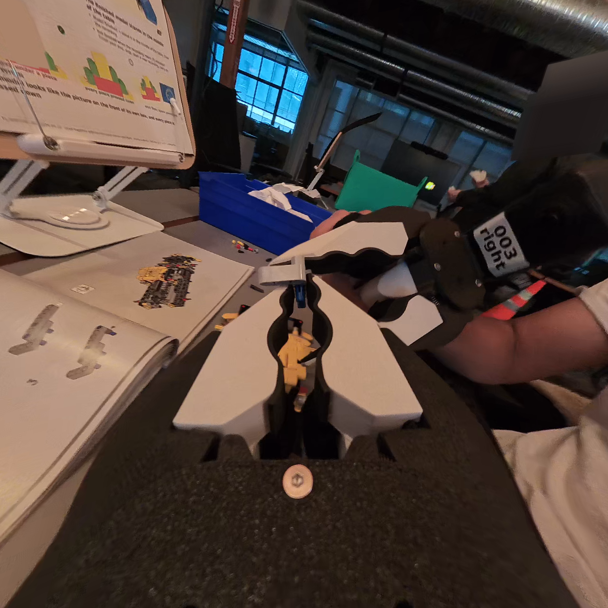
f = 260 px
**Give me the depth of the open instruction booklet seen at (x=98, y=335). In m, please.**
About 0.211 meters

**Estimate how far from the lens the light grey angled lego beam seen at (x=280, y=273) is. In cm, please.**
About 12.2 centimeters

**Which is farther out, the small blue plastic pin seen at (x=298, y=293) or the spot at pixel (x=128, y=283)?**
The spot at pixel (x=128, y=283)

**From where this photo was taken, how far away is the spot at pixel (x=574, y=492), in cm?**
About 26.0 centimeters

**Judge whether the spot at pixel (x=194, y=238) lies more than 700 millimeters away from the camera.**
No

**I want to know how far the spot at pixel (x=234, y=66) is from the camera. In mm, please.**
About 3561 millimeters

